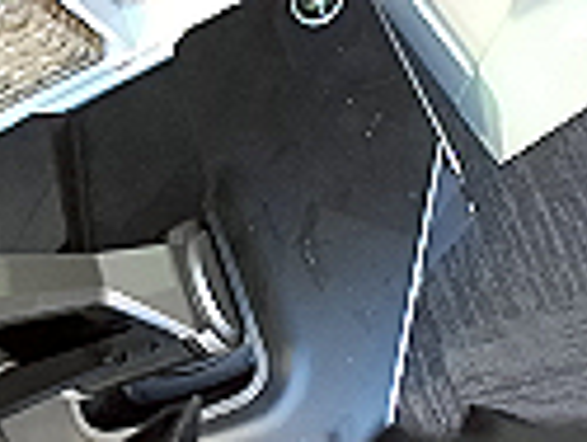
(1) I'm checking: the surface at (415, 195) further than 30 inches from the camera? Yes or no?
Solution: no
(2) Can you tell how far the surface at (316, 96) is from the camera (inches)?
Solution: 16.9
(3) The surface at (321, 265) is how far from the camera (inches)?
Solution: 15.6
(4) camera to the surface at (54, 223) distance pls
Report lengths in inches.
Solution: 18.6
(5) What distance separates the surface at (518, 91) from the camera (inches)?
Solution: 17.7
(6) Range to the surface at (429, 289) (inches)?
Solution: 26.3
(7) Depth to the surface at (457, 397), please. Report lengths in inches.
Solution: 25.5
(8) What's the length of the vector from the surface at (54, 223) to the surface at (429, 289) (inches)?
Solution: 21.7
